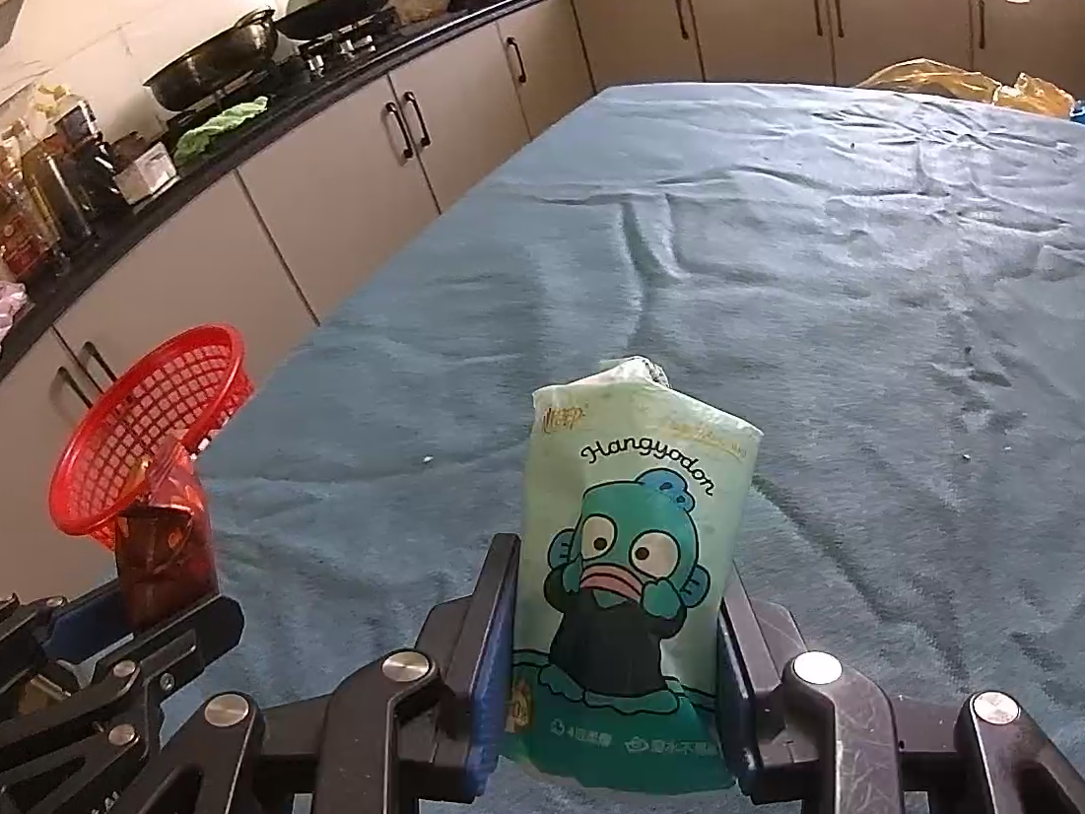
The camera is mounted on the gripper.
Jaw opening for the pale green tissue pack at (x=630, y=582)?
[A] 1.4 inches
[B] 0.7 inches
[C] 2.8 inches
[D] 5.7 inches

A

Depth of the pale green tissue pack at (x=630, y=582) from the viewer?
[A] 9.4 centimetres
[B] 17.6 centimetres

A

